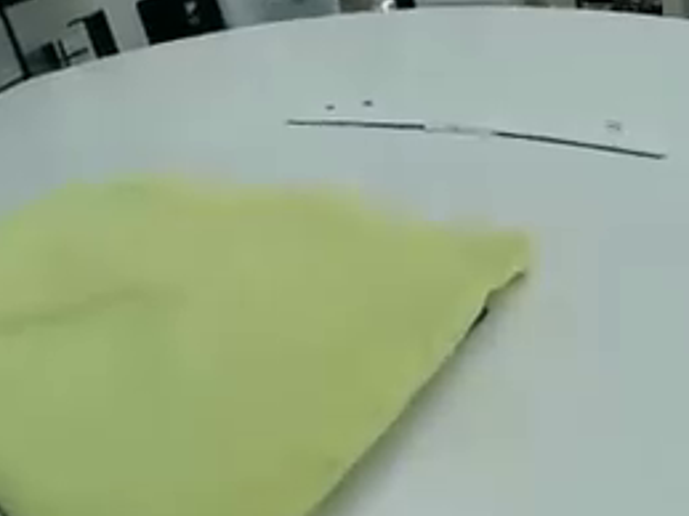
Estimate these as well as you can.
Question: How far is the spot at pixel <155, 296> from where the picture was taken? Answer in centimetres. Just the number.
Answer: 23.5

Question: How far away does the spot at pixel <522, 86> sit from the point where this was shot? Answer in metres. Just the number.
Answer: 0.450

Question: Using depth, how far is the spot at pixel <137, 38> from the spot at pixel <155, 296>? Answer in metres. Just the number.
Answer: 3.248

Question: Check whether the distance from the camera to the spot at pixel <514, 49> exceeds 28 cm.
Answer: Yes

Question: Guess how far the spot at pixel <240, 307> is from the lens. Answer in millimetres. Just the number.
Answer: 219

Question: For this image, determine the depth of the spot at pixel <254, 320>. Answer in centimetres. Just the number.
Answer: 21.2

